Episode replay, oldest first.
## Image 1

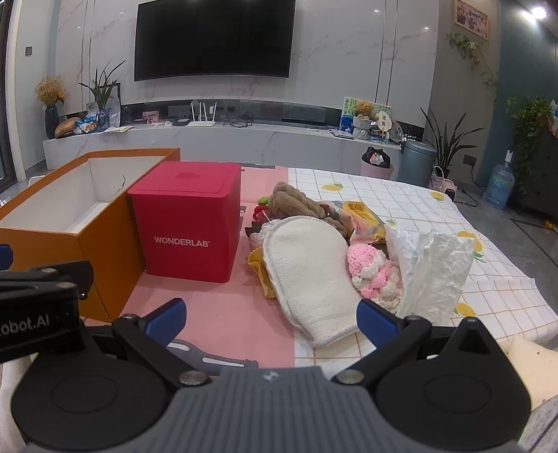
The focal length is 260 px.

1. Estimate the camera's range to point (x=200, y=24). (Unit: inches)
I'd say 56.8 in.
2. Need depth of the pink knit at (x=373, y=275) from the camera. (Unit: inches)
Looks like 11.2 in.
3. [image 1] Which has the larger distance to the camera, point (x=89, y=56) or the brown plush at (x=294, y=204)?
Point (x=89, y=56) lies farther out.
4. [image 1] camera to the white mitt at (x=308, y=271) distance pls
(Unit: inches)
The depth is 11.3 in.
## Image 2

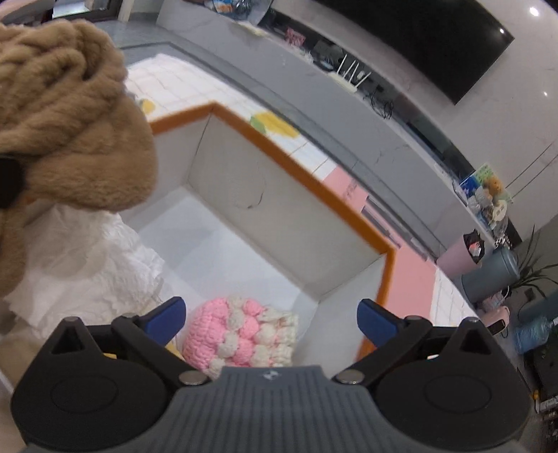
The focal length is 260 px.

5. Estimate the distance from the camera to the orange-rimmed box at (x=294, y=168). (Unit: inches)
I'd say 8.9 in.
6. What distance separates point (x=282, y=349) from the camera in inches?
Around 7.9 in.
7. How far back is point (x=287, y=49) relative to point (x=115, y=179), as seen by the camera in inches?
50.5 in, approximately.
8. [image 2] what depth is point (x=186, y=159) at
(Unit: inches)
The camera is 10.1 in from point (x=186, y=159).
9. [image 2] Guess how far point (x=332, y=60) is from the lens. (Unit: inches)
Point (x=332, y=60) sits about 59.0 in away.
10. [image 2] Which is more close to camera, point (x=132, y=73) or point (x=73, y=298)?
That's point (x=73, y=298).
